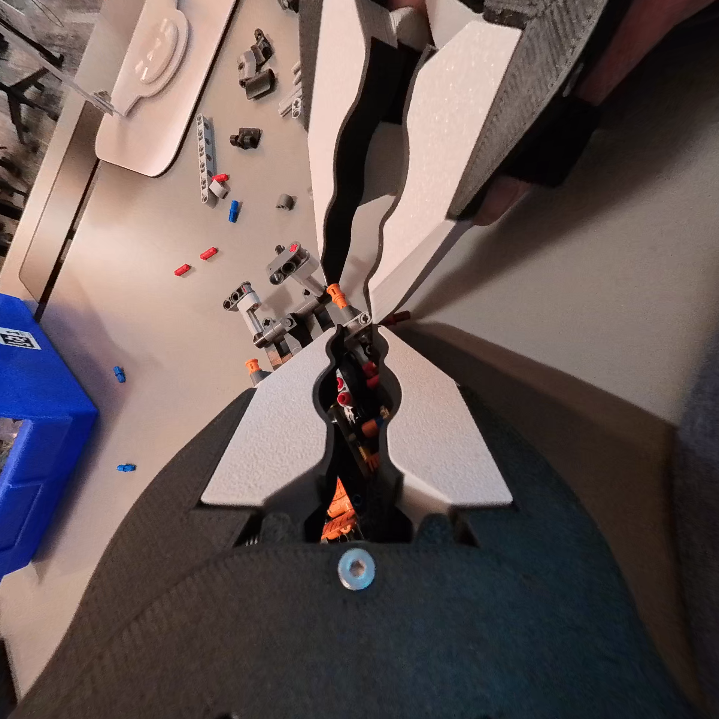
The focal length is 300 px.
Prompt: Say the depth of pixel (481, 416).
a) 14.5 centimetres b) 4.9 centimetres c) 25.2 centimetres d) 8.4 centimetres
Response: d)

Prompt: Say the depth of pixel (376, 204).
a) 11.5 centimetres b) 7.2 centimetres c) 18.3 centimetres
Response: c)

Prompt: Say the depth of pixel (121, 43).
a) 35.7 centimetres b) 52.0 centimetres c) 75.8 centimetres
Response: a)

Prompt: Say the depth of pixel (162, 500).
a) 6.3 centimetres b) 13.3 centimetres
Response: a)

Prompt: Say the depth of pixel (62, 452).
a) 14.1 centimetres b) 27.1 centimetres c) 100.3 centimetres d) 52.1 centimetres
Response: b)

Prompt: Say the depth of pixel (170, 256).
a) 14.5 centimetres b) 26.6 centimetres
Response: b)

